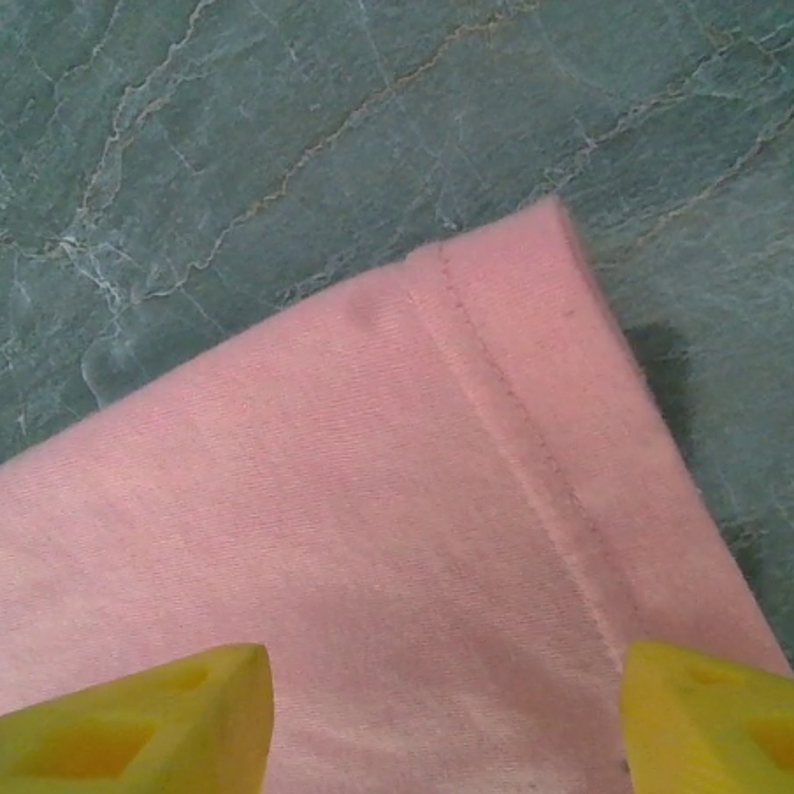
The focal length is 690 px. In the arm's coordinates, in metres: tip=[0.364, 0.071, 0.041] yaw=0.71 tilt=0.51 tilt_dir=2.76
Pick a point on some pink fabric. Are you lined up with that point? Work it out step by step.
Pink fabric: pixel (418, 487)
Spot straight below the gripper: (468, 640)
Gap right in the picture ≈ -0.007 m
Gap up in the picture ≈ 0.024 m
Picture right, in the arm's axes = (cos(yaw), sin(yaw)) = (cos(0.71), sin(0.71)) = (0.758, 0.652)
Picture up, in the arm's axes = (-sin(yaw), cos(yaw)) = (-0.652, 0.758)
Move = gap right · picture right + gap up · picture up = -0.007 · (0.758, 0.652) + 0.024 · (-0.652, 0.758) = (-0.021, 0.014) m
New position = tip + move = (0.364, 0.071) + (-0.021, 0.014) = (0.343, 0.085) m
Distance to move = √((-0.021)² + 0.014²) = 0.025 m
Lined up (within 0.02 m)? 0.025 ≥ 0.02, so no
